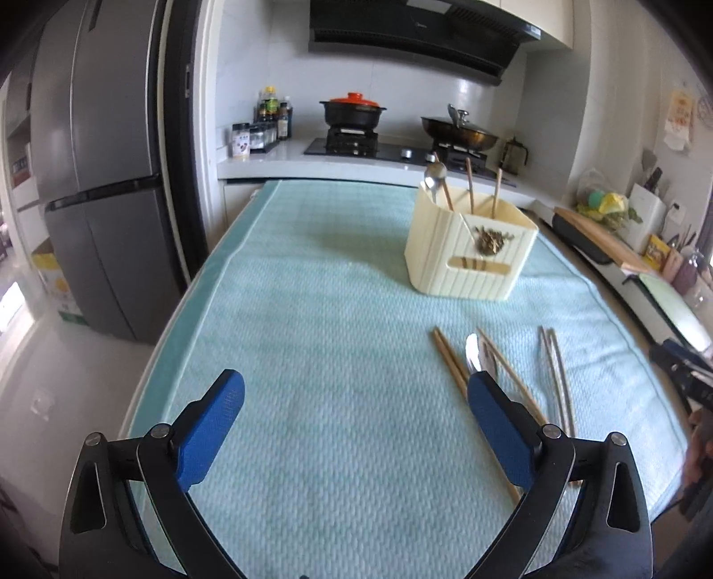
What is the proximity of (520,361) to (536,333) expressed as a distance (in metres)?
0.069

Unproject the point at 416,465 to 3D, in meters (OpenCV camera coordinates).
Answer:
(0.051, 0.139, 0.190)

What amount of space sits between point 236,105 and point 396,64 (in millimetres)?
736

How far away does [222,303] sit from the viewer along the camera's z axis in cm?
31.4

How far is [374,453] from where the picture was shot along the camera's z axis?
0.198 metres

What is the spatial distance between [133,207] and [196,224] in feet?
0.846

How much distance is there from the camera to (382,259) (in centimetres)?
42.6

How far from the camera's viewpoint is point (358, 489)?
0.172 metres

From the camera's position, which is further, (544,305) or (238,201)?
(238,201)

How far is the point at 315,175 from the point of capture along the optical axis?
27.68 inches

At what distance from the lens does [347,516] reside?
0.153 meters

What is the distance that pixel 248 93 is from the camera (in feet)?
2.526

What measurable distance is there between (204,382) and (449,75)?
1.443 metres

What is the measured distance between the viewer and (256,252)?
1.347 ft

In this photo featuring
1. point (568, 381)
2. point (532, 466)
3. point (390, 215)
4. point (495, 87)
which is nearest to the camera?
point (532, 466)

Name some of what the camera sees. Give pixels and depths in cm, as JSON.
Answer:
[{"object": "teal cloth", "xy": [311, 312], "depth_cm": 32.2}]

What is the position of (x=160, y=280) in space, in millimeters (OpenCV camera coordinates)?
(-700, -51, 818)

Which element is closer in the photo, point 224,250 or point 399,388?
point 399,388
